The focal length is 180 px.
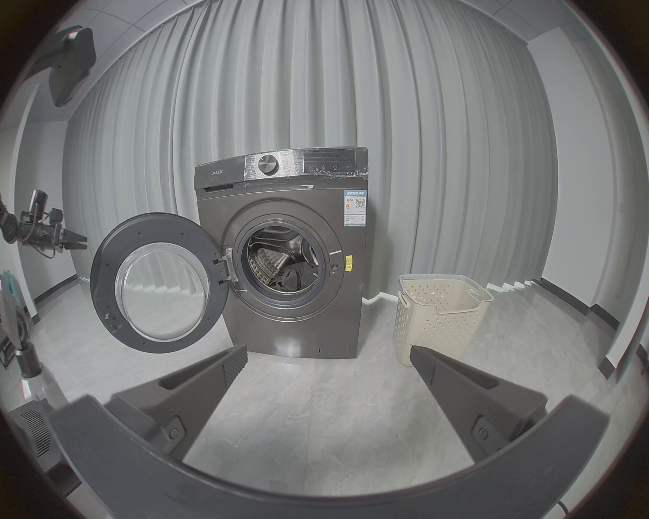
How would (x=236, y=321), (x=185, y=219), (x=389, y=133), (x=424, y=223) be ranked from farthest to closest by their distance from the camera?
(x=424, y=223), (x=389, y=133), (x=236, y=321), (x=185, y=219)

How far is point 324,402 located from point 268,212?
71.2cm

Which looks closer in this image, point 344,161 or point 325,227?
point 344,161

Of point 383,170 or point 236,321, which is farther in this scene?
point 383,170

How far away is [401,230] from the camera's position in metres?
1.094

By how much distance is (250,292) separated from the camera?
647mm

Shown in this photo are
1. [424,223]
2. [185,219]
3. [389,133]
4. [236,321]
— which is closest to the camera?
[185,219]

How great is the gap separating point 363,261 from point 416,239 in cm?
74.6

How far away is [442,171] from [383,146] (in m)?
0.414

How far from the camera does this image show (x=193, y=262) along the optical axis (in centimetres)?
48.1

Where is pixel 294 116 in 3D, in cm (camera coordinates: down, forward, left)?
(-85.7, 86.6, 17.8)

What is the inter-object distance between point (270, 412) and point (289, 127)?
1.420m

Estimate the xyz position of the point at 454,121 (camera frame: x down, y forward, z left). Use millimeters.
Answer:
(-908, 794, -853)

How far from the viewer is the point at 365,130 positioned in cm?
88.0

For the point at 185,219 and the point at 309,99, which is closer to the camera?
the point at 185,219

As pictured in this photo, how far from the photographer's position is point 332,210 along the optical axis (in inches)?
20.43

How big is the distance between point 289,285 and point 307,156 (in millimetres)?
491

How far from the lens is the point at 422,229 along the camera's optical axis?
3.537 feet

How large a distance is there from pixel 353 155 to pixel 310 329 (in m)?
0.637

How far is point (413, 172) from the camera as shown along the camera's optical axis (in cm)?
95.0

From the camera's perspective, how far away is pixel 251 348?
74.4cm

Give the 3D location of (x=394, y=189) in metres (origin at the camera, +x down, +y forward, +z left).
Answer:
(-0.442, 1.019, -0.439)

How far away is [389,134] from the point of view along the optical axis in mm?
895
